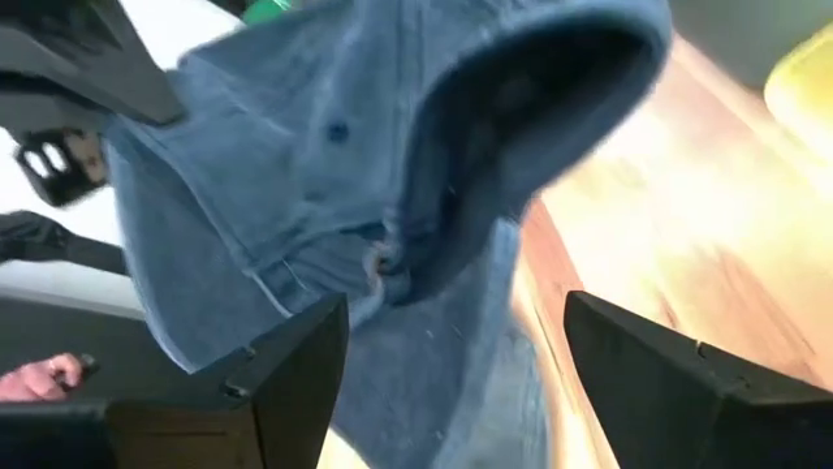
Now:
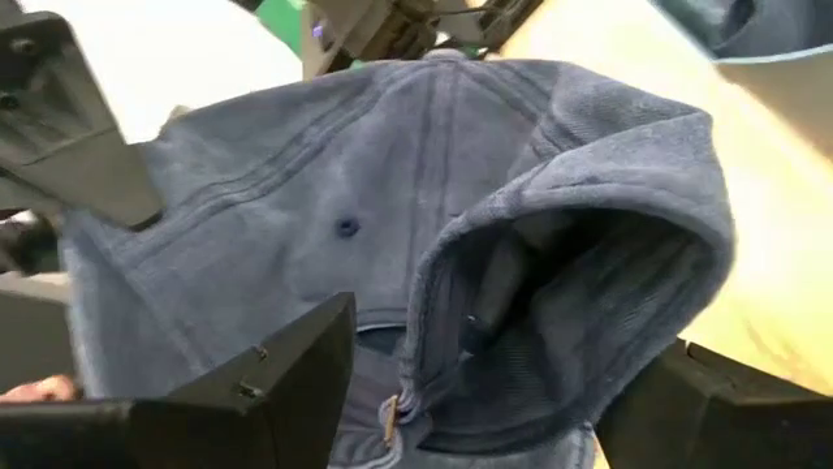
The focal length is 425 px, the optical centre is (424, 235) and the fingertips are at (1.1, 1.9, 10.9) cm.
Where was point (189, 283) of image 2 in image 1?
[211, 163]
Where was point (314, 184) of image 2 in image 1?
[311, 99]
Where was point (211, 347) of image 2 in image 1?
[231, 215]
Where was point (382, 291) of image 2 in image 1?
[367, 189]
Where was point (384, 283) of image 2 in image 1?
[373, 182]
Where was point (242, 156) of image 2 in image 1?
[252, 82]
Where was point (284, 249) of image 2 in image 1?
[289, 154]
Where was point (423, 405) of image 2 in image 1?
[404, 257]
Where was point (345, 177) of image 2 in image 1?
[335, 87]
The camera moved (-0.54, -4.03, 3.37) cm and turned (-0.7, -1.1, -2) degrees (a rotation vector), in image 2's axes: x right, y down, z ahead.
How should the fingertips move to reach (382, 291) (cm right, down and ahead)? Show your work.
Same point in image 1: (367, 189)
Lens distortion: small
Corrected for the turn = (367, 189) rotated by (0.7, 1.1, 2) degrees = (377, 182)
Shift in y = 182 - 291 = -109 px
Pixels from centre = 182 - 235 = -53 px
Depth = (focal length × move down - pixels from centre × move ahead) / shift = (425 × (-4.03) - (-53) × 3.37) / (-109) = (-1712.75 - (-178.61)) / (-109) = -1534.14 / (-109) = 14.1 cm
Right of the camera = (x - centre x) × depth / focal length = (382 - 424) × 14.1 / 425 = -1.4 cm
Down from the camera = (y - centre y) × depth / focal length = (291 - 235) × 14.1 / 425 = 1.9 cm
From the fingertips = (right, down, depth) - fingertips = (-1.4, 1.9, 14.1) - (1.1, 1.9, 10.9) = (-2.5, 0.0, 3.2) cm
Would closing now pinch that exact spot? no
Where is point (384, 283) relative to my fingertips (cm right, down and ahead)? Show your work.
Same point in image 1: (373, 182)
Lens distortion: small
Corrected for the turn = (373, 182) rotated by (0.7, 1.1, 2) degrees = (383, 175)
Shift in y = 175 - 283 = -108 px
Pixels from centre = 175 - 235 = -60 px
Depth = (focal length × move down - pixels from centre × move ahead) / shift = (425 × (-4.03) - (-60) × 3.37) / (-108) = (-1712.75 - (-202.2)) / (-108) = -1510.55 / (-108) = 14.0 cm
Right of the camera = (x - centre x) × depth / focal length = (384 - 424) × 14.0 / 425 = -1.3 cm
Down from the camera = (y - centre y) × depth / focal length = (283 - 235) × 14.0 / 425 = 1.6 cm
From the fingertips = (right, down, depth) - fingertips = (-1.3, 1.6, 14.0) - (1.1, 1.9, 10.9) = (-2.4, -0.3, 3.1) cm
Would closing now pinch that exact spot? no
